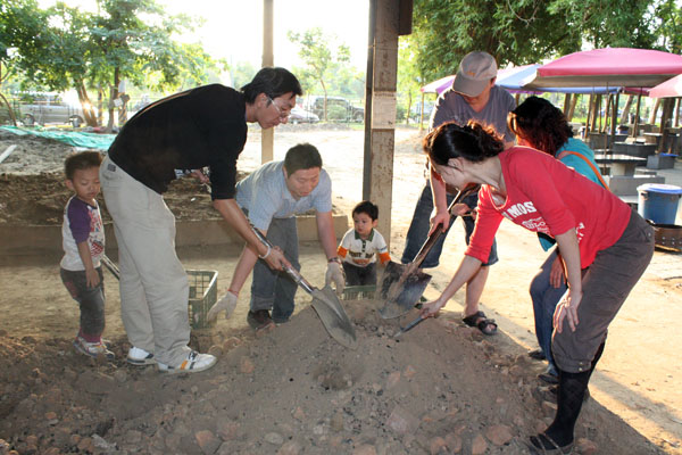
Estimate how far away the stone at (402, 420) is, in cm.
204.5
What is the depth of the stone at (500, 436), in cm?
205.5
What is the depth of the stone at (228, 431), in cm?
206.4
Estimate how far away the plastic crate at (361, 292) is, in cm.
336.1
